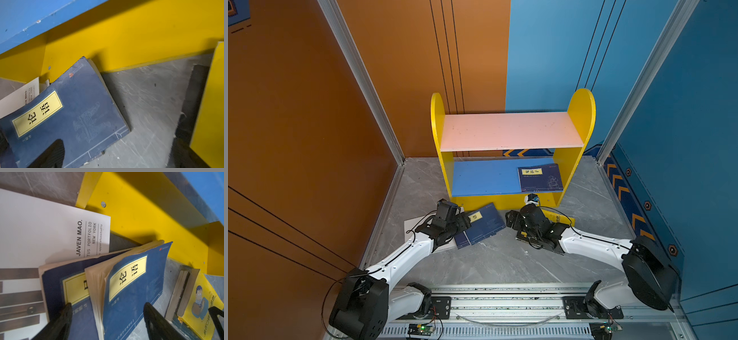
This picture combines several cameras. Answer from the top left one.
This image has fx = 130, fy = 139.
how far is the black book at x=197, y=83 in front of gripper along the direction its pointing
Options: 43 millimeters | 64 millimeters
64 millimeters
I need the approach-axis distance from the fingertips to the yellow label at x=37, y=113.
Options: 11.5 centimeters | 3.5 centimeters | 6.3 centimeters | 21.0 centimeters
11.5 centimeters
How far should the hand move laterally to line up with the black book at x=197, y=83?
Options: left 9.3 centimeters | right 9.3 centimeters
right 9.3 centimeters
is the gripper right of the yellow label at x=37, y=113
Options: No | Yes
Yes
